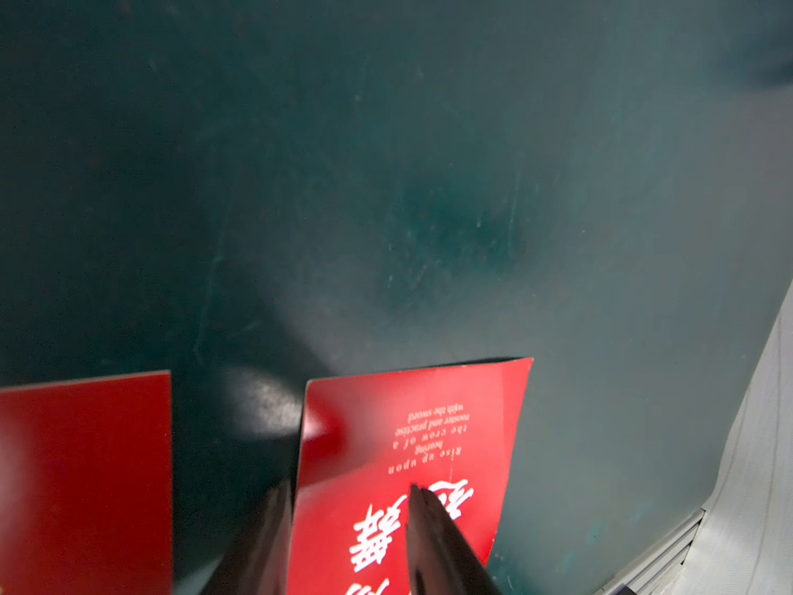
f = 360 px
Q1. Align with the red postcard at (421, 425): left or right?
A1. right

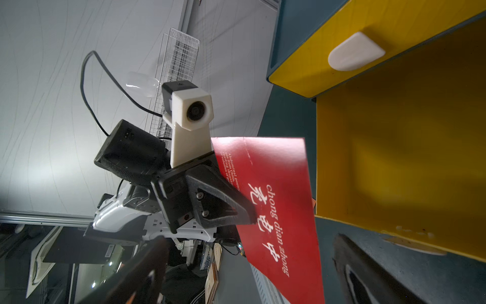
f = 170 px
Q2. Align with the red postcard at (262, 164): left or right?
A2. right

